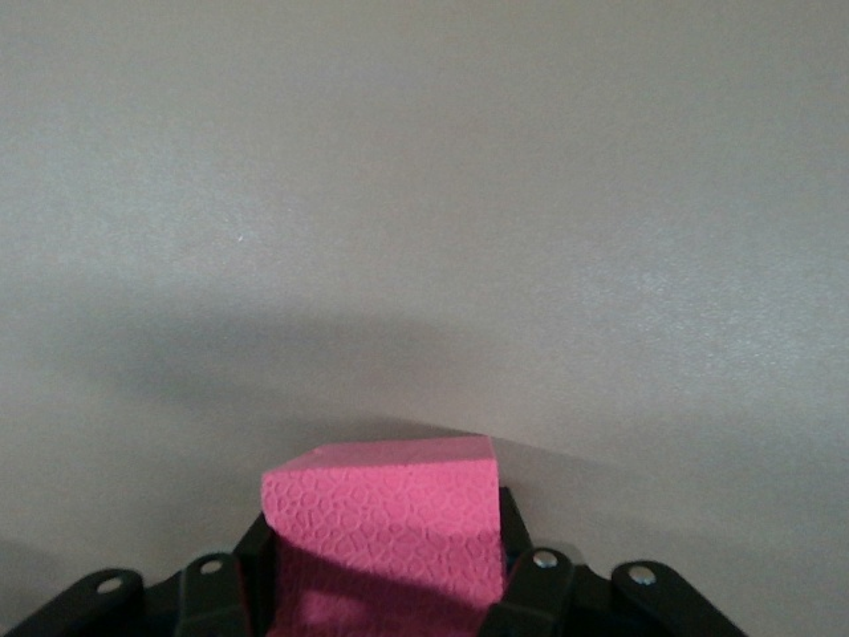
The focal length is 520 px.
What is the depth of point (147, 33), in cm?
20.3
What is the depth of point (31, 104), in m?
0.208
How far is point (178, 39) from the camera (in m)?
0.202
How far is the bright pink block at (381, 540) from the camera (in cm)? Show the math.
True size ≈ 5.4 cm
Edge pixels: (281, 546), (499, 534)
Size in pixels = √((499 - 281)² + (546 - 534)²) = 218 px
Depth = focal length × true size / size in pixels = 520 × 5.4 / 218 = 12.9 cm
